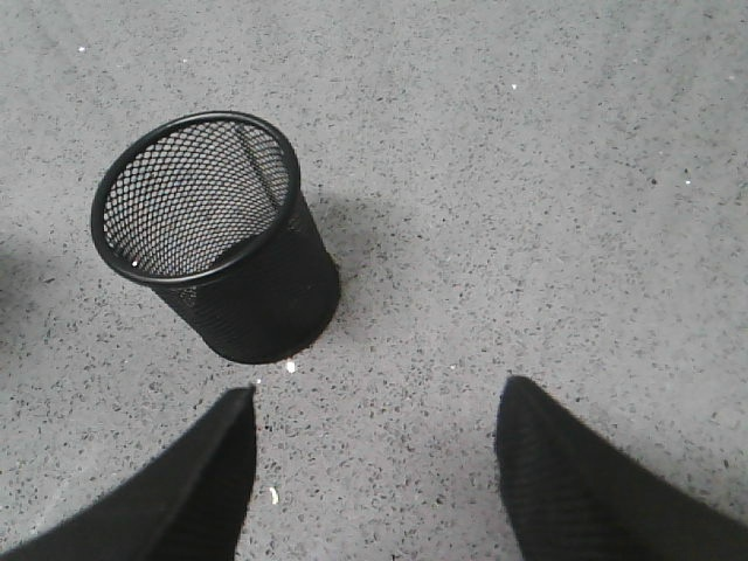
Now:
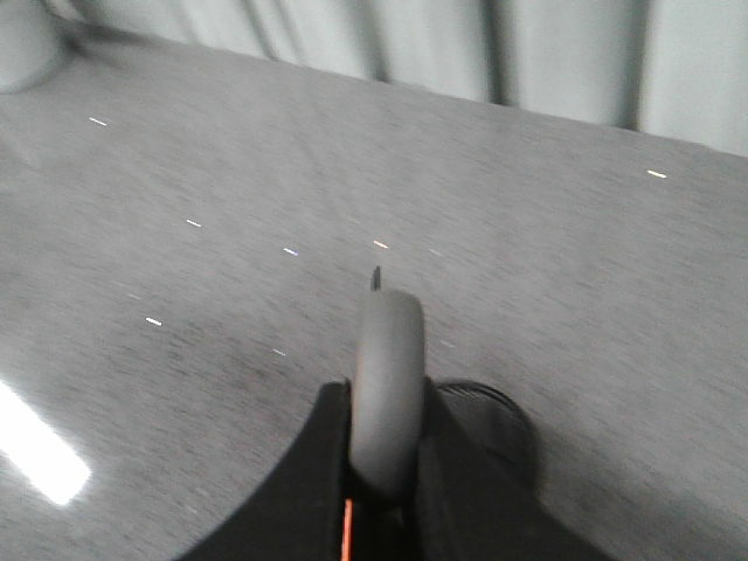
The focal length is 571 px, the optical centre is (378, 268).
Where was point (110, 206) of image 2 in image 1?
out of view
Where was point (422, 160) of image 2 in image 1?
out of view
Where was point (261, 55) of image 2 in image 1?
out of view
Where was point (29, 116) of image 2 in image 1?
out of view
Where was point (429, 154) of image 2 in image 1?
out of view
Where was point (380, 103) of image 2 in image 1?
out of view
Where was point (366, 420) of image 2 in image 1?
moved
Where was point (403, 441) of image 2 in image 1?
on the gripper
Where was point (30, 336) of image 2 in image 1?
out of view
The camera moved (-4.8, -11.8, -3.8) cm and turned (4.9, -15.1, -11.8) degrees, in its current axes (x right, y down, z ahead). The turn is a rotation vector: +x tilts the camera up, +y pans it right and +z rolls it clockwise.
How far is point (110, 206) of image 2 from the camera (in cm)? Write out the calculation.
Match in image 1: out of view, so can't triangulate
Estimated depth: about 66.3 cm
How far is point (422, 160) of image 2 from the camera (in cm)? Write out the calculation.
Match in image 1: out of view, so can't triangulate
Estimated depth: about 58.0 cm
